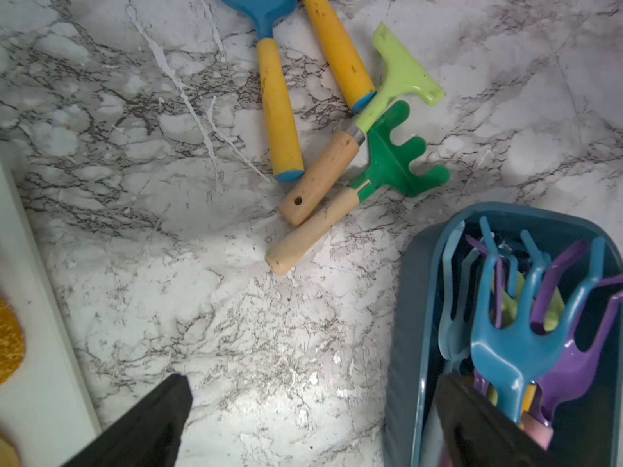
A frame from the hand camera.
What's the sideways correction so the jaws line up with the dark teal storage box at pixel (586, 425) (centimeters)? A rough figure will do. Say it as you would aloud. twenty-one centimetres right
How far in front of the tool tip does the dark teal storage box sit along the gripper's axis, ignoring sideways offset (centimeters)? A rough figure will do. Say it as you would aloud. six centimetres
